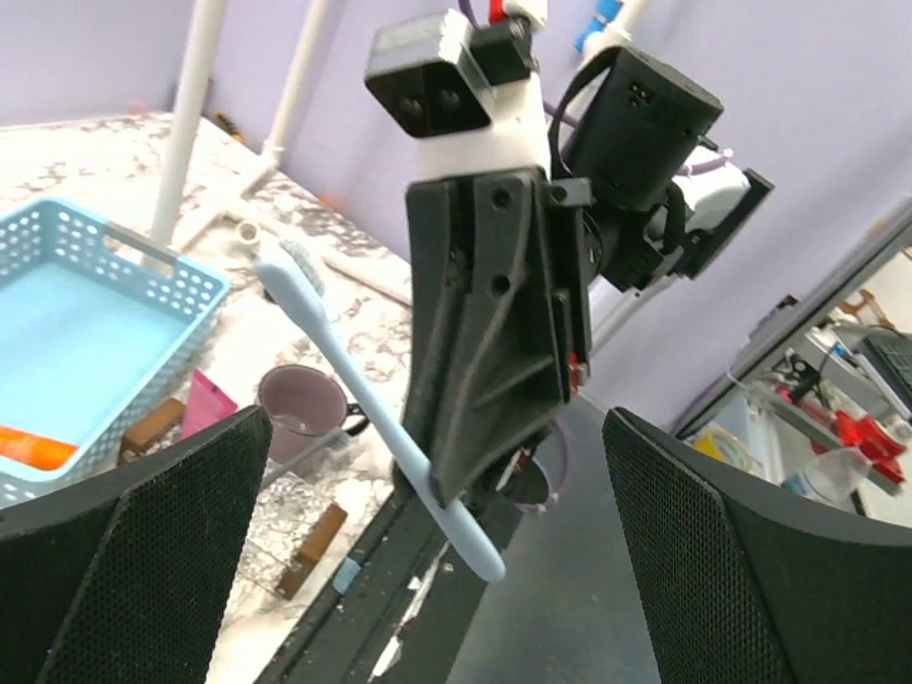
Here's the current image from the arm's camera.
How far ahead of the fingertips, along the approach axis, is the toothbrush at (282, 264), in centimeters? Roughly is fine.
2 cm
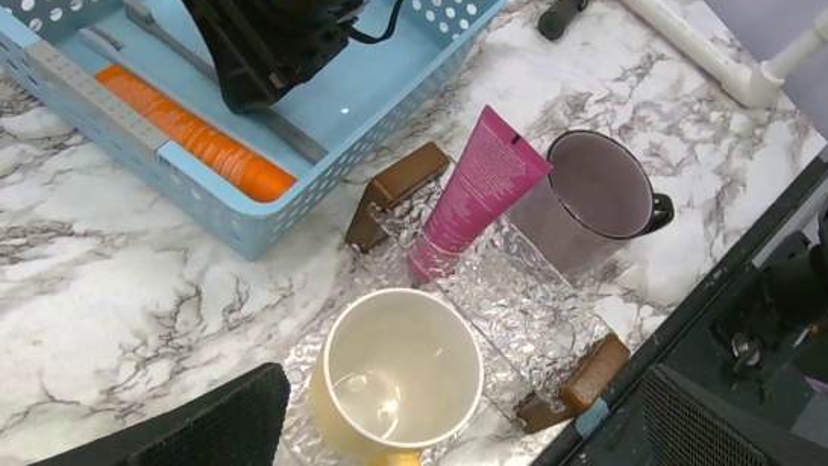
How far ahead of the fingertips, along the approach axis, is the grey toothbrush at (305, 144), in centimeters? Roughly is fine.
28 cm
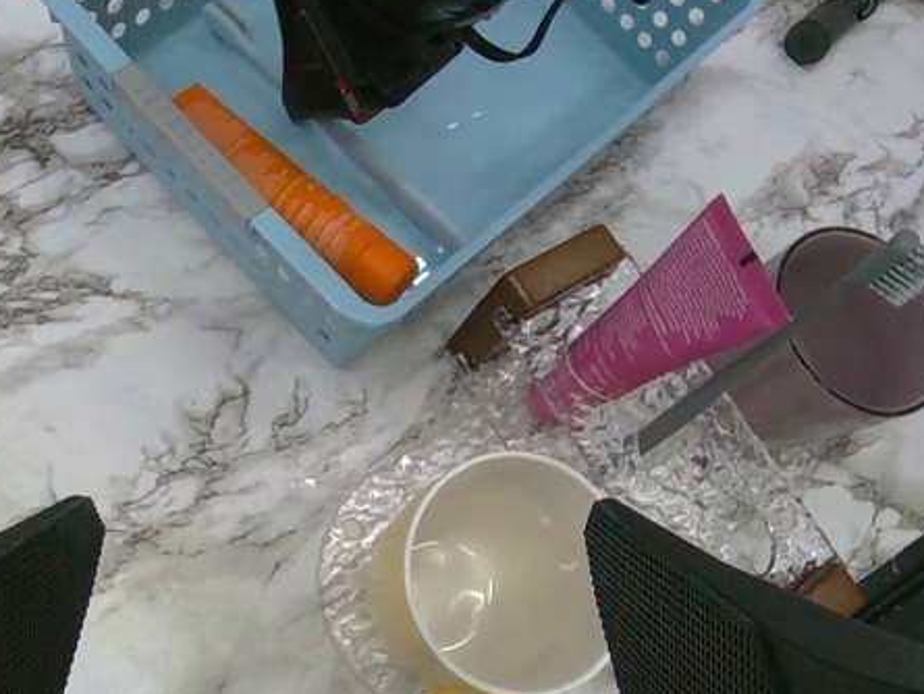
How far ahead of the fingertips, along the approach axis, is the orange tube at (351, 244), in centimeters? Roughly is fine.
22 cm
